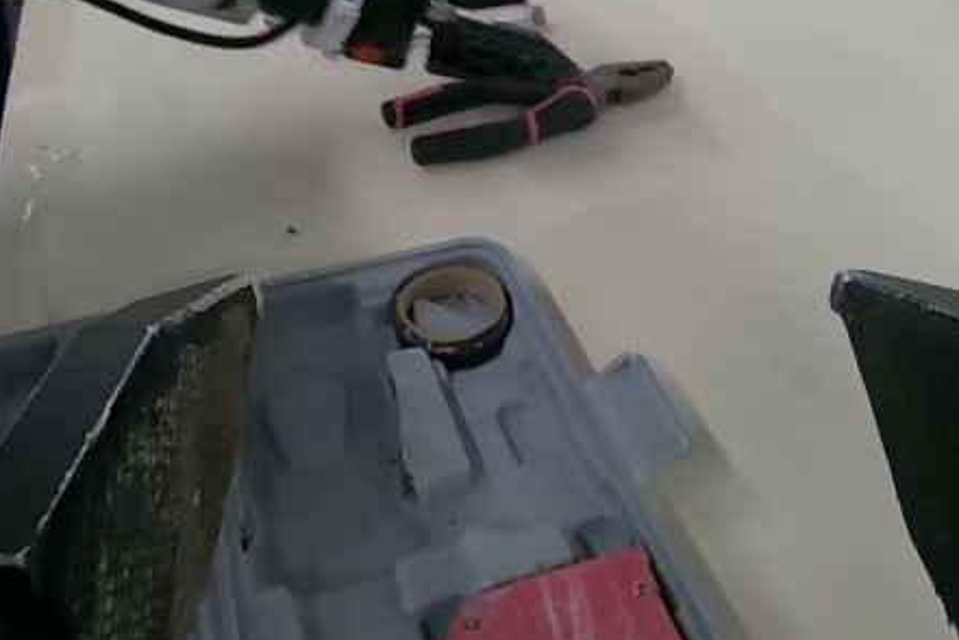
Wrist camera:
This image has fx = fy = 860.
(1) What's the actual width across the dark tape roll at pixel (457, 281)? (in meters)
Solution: 0.045m.
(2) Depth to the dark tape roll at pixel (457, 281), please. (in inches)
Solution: 12.9in.
